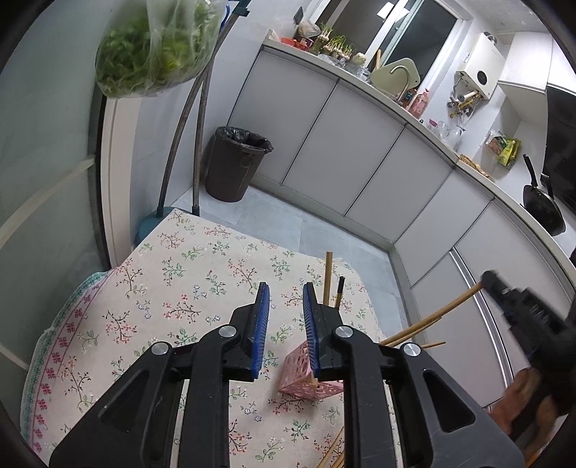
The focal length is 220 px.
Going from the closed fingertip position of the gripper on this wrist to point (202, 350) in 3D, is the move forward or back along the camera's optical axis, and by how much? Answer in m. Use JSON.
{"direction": "back", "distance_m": 0.066}

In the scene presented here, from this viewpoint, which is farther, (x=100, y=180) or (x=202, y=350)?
(x=100, y=180)

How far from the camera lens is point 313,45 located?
1124 millimetres

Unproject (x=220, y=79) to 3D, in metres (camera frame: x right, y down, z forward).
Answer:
(-0.248, -0.570, 0.637)

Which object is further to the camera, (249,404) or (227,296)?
(227,296)

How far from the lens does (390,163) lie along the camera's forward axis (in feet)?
3.411

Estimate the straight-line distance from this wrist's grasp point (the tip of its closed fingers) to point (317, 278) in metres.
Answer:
0.363

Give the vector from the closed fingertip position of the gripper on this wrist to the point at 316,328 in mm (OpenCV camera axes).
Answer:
(11, 2, -49)

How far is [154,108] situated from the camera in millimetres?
402

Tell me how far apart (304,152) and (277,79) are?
40.3 cm

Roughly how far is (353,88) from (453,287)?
3.325 feet

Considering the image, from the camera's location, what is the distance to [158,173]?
0.599 m

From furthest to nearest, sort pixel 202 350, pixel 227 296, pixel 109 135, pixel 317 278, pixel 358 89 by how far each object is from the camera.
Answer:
pixel 358 89 → pixel 317 278 → pixel 227 296 → pixel 109 135 → pixel 202 350

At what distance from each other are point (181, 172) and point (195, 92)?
453mm

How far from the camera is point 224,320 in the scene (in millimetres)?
325

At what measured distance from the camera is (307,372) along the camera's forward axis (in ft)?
0.744

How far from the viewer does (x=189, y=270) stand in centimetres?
36.4

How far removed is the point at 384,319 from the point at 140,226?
41.05 inches

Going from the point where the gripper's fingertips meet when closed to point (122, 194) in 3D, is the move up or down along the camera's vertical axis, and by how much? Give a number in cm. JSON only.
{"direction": "up", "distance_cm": 10.2}

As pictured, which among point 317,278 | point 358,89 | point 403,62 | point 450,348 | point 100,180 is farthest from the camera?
point 403,62

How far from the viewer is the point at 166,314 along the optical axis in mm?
287

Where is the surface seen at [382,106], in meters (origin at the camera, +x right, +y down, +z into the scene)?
(0.458, -0.622, 0.875)

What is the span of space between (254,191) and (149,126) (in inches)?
31.32

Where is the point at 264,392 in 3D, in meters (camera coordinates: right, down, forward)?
(-0.034, 0.231, 0.266)

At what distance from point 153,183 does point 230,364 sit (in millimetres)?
702

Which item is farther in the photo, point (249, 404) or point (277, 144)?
point (277, 144)

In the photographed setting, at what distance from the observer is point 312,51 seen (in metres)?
1.147
